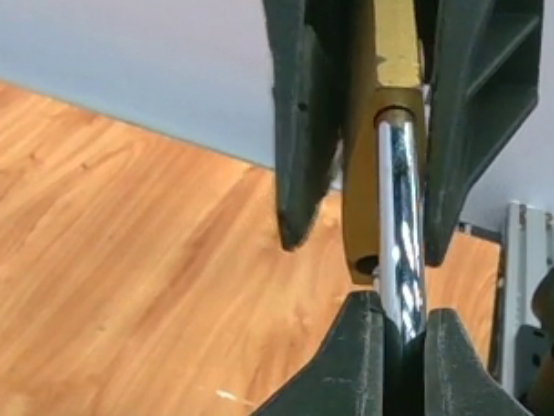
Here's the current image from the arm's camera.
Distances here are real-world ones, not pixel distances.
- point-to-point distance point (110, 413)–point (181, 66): 44 centimeters
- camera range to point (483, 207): 84 centimeters
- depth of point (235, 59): 84 centimeters
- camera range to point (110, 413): 52 centimeters
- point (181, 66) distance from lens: 86 centimeters
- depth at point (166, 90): 88 centimeters
